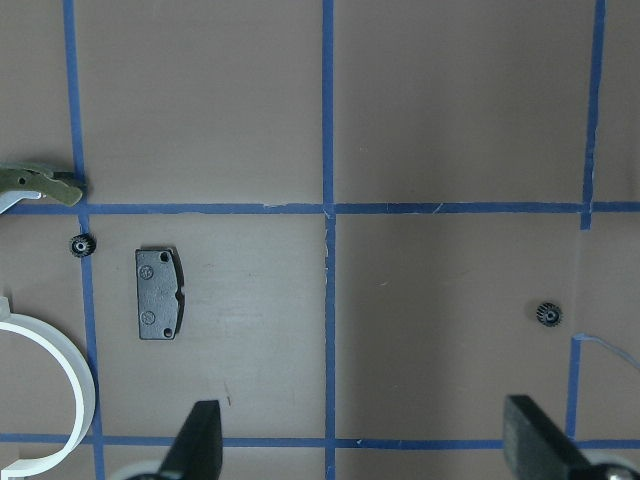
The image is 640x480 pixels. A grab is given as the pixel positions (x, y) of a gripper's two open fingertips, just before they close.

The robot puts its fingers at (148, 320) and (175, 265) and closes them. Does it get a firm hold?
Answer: No

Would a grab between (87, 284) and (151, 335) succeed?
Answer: No

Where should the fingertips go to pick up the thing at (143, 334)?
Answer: [[130, 293], [193, 293]]

